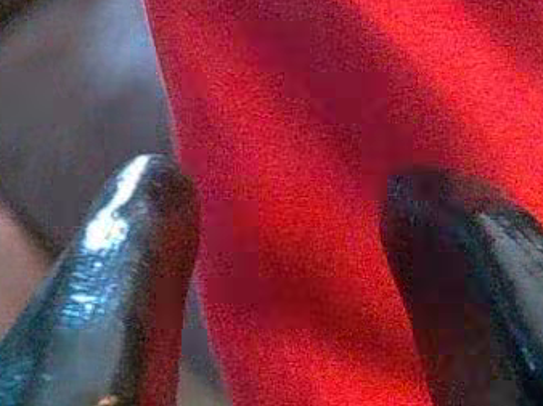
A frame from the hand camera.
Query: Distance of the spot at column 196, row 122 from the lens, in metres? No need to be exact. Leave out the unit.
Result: 0.11
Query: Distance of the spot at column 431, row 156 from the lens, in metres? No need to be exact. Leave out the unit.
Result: 0.11
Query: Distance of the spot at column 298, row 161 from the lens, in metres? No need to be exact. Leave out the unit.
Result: 0.11
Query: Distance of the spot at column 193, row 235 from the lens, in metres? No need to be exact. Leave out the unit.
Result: 0.09
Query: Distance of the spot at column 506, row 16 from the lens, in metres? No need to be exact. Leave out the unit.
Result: 0.11
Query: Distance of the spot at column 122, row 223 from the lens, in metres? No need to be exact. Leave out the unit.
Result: 0.08
